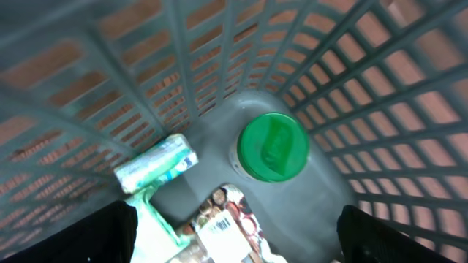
the grey basket at column 121, row 68 distance (gripper tips) (cm):
8.6
left or right from the gripper to the green-lidded jar at column 268, row 153:
right
forward fingertip travel left to the green-lidded jar at column 268, row 153 (cm):
11.6
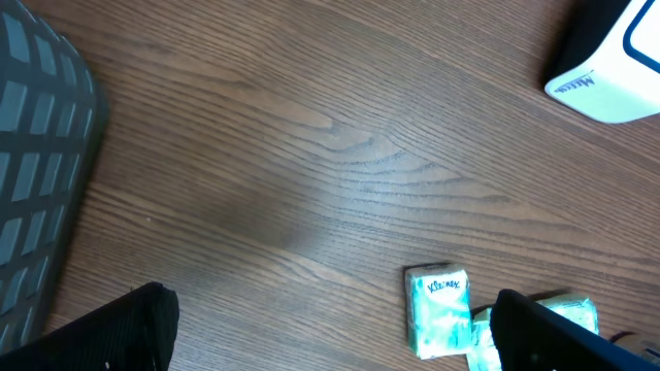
the mint-green packet at column 436, row 282 distance (gripper tips) (cm):
21.6
left or right from the gripper to the grey basket at column 54, row 107:
left
forward fingertip travel left to the grey basket at column 54, row 107 (cm):
11.4
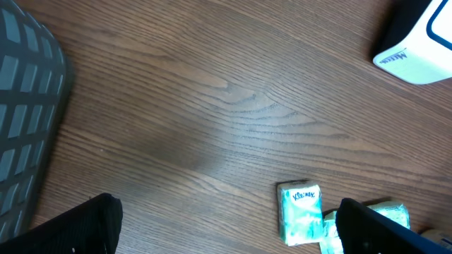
the mint-green packet at column 299, row 193 distance (gripper tips) (cm):
21.6
left or right from the gripper to the grey basket at column 35, row 77:
left
forward fingertip travel left to the grey basket at column 35, row 77 (cm):
11.2
